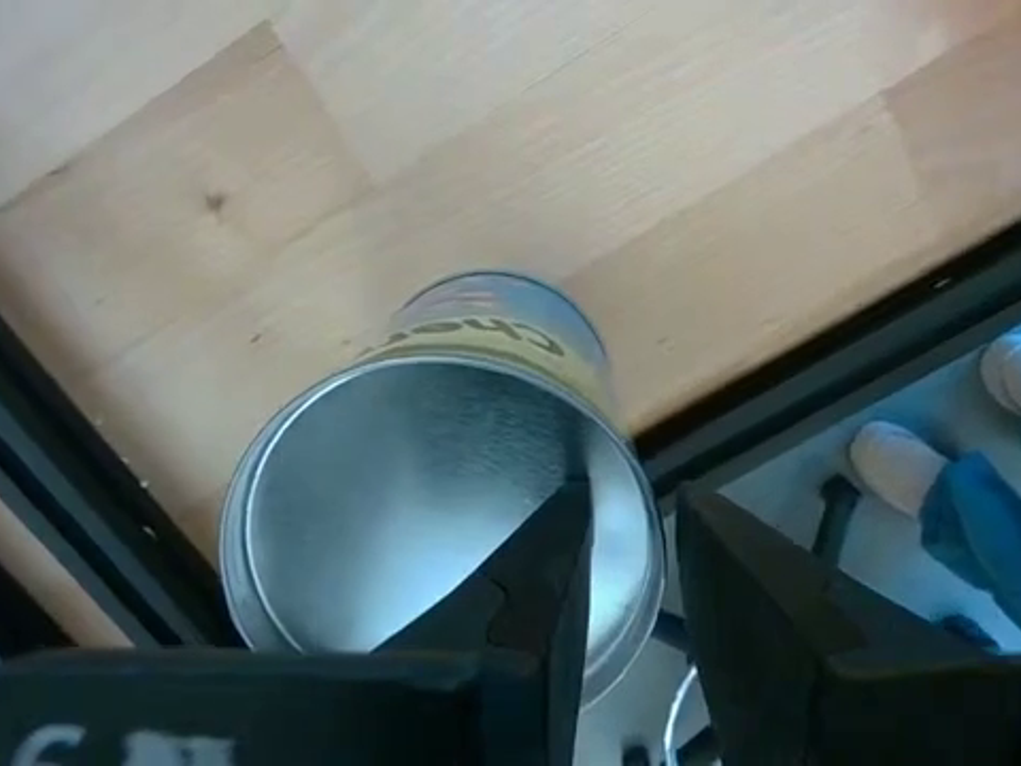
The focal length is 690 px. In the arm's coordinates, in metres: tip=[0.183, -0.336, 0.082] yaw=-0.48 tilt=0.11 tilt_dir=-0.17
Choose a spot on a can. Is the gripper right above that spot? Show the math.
Can: at (432, 501)
Where the gripper would land: (625, 511)
Offset right in the image: about -0.030 m
Offset up in the image: about 0.003 m
Image right, in the arm's axes = (cos(yaw), sin(yaw)) = (cos(-0.48), sin(-0.48)) = (0.887, -0.462)
Image up, in the arm's axes = (-sin(yaw), cos(yaw)) = (0.462, 0.887)
Move = offset right * image right + offset up * image up = -0.030 * (0.887, -0.462) + 0.003 * (0.462, 0.887) = (-0.025, 0.017) m
Target = tip + move = (0.183, -0.336) + (-0.025, 0.017) = (0.158, -0.319) m
Length of the move = sqrt((-0.025)^2 + 0.017^2) = 0.030 m
Lined up (within 0.02 m)? 0.030 >= 0.02, so no
